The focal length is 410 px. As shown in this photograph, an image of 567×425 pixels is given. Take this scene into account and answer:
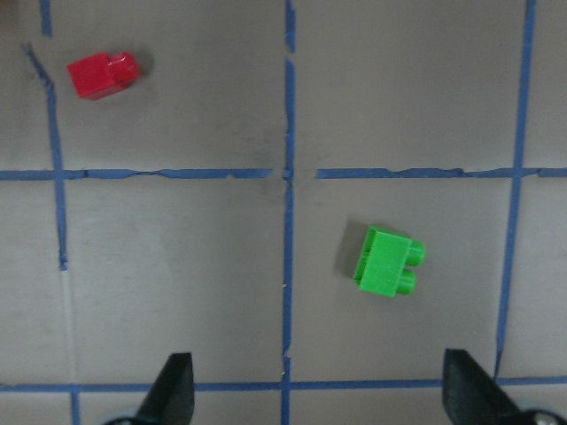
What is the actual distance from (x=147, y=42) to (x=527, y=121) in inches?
15.47

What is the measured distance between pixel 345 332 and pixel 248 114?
260 mm

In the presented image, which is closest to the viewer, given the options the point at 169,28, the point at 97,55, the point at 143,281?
the point at 97,55

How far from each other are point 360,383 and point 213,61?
386 millimetres

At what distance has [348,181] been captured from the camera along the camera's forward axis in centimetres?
43.2

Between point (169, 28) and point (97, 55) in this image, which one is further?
point (169, 28)

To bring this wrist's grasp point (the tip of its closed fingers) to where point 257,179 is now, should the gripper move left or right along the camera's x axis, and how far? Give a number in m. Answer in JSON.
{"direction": "left", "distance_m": 0.041}

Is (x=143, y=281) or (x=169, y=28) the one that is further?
(x=143, y=281)

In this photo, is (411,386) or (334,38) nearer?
(334,38)

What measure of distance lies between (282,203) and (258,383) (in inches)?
8.30

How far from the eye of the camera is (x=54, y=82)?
410 millimetres

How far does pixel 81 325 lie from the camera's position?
455 millimetres

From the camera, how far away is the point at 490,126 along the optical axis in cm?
42.4

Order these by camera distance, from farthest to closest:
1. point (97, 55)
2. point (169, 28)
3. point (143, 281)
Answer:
point (143, 281) > point (169, 28) > point (97, 55)

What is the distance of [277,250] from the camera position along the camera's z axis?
0.443 metres

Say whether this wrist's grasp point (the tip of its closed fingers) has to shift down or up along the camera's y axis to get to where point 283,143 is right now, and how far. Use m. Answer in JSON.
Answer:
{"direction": "up", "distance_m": 0.128}

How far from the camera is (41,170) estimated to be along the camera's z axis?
0.425 metres

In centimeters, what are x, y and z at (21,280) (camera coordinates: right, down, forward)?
(-28.6, 7.3, 44.5)

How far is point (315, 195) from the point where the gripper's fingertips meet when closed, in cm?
28.5

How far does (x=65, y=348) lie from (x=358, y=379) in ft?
1.090

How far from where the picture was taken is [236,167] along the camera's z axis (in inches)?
16.83

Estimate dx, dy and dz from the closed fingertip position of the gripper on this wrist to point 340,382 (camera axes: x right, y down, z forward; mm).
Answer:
(51, 136, 311)

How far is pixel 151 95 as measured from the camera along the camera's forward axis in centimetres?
41.4

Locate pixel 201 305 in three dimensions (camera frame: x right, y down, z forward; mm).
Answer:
(-92, 102, 453)

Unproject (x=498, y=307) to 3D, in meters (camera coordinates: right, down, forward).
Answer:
(0.238, 0.106, 0.459)

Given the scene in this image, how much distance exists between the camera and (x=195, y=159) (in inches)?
16.74

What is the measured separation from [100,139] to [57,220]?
99mm
